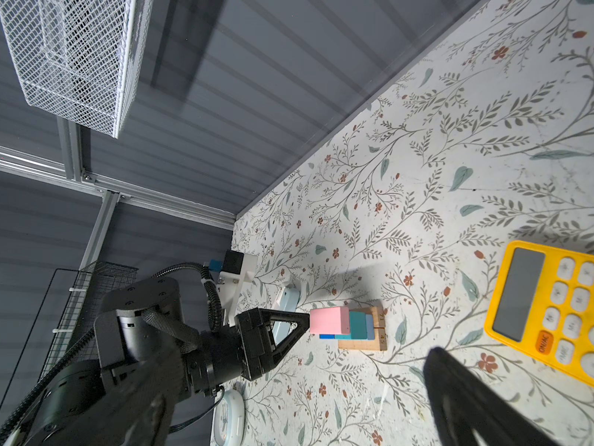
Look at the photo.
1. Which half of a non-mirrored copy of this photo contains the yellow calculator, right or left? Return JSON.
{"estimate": "right"}
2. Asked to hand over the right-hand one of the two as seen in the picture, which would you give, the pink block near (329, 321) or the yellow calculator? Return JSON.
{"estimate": "the yellow calculator"}
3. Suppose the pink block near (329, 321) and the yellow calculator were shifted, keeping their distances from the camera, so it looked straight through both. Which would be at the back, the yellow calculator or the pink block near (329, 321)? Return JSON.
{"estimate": "the pink block"}
